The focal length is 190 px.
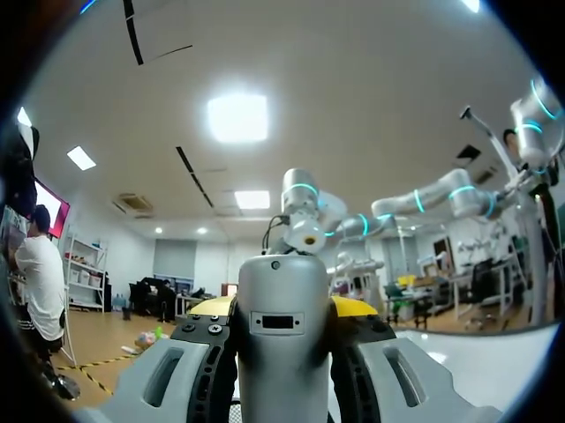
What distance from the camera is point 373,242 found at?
451.5 cm

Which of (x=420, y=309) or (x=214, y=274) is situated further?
(x=214, y=274)

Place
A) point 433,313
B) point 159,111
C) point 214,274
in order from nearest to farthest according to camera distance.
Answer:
point 159,111 → point 433,313 → point 214,274

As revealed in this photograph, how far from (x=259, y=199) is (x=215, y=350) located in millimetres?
3457

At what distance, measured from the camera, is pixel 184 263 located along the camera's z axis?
15.378ft

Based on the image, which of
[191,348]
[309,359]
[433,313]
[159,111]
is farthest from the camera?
[433,313]

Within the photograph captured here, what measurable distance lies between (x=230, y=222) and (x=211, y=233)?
979mm

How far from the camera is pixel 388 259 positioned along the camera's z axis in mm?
4280

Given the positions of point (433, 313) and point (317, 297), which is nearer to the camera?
point (317, 297)

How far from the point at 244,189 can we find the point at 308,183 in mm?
2752

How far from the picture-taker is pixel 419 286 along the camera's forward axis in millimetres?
3313

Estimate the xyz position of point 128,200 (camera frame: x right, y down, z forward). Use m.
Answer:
(-3.446, -0.385, 2.966)

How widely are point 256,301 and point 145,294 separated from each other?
5703 millimetres

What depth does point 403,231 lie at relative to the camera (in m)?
4.388

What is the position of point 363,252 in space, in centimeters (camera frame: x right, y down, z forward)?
(205.2, 92.9, 470.0)

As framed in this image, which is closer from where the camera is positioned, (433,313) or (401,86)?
(401,86)

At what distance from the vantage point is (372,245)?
449.0 centimetres

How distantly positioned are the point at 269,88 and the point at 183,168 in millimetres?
1757

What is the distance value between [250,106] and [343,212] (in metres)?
1.573

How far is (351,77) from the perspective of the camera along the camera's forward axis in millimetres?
1309

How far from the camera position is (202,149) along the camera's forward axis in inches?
83.67

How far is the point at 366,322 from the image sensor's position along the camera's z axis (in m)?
0.070

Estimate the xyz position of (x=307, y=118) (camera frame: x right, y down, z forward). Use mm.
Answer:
(225, -1095, 1837)
